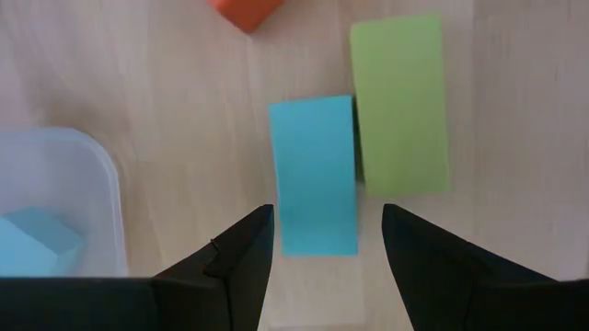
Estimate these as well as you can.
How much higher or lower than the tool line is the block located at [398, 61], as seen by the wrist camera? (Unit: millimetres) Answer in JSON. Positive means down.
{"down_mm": -55}
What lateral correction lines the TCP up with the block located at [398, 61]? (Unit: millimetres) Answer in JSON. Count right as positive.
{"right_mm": 24}
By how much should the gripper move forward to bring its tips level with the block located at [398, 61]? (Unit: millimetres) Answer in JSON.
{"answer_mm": 11}
